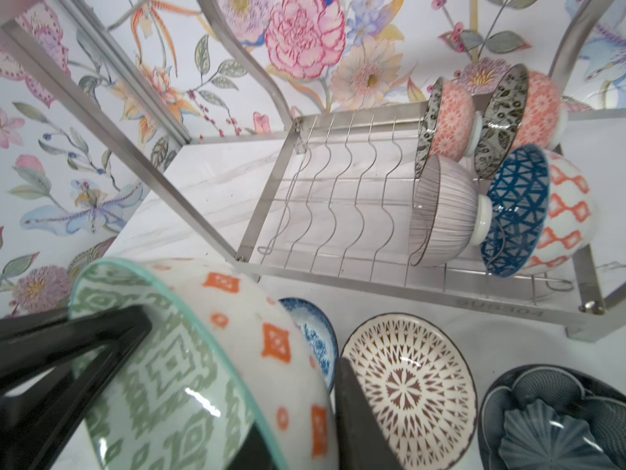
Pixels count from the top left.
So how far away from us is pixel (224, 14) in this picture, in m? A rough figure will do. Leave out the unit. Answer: 0.45
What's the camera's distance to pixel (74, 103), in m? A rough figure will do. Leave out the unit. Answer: 0.19
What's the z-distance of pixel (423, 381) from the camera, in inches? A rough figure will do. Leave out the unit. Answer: 10
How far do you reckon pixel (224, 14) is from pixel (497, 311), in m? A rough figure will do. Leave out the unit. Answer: 0.59
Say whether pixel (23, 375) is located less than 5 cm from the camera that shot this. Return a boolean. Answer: False
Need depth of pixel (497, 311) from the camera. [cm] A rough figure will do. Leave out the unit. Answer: 25
